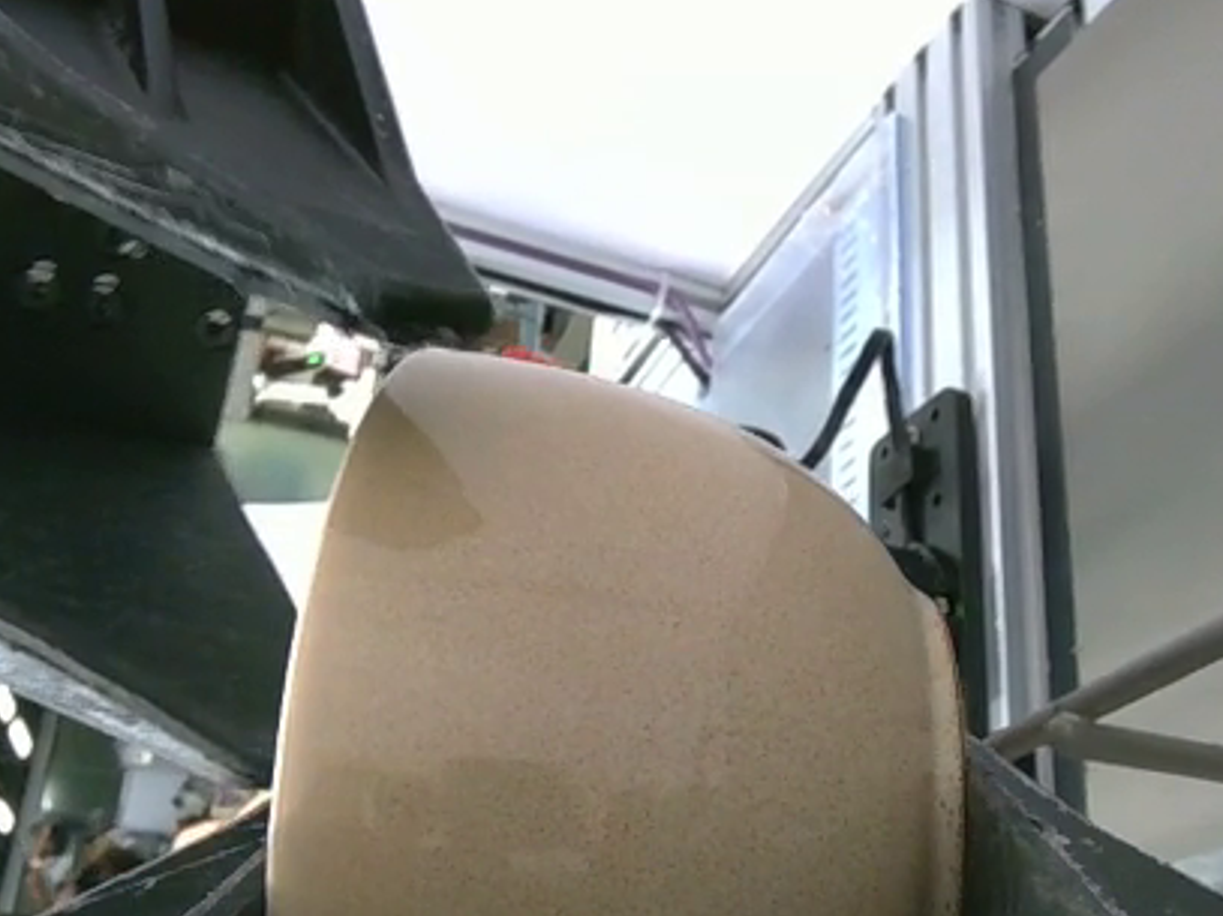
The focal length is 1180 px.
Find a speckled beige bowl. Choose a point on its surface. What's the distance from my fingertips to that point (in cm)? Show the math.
Where the fingertips would meet: pixel (664, 749), depth ≈ 14.9 cm
Speckled beige bowl: pixel (617, 863), depth ≈ 10.1 cm
Forward = object depth − fingertip depth = 10.1 − 14.9 = -4.8 cm
Right of the fingertips ≈ -0.3 cm
Down from the fingertips ≈ 0.3 cm
Total distance = √(forward² + right² + down²) = √((-4.8)² + (-0.3)² + 0.3²) = 4.8 cm
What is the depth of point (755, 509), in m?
0.122
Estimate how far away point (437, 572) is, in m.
0.106
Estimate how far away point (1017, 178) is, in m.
0.513
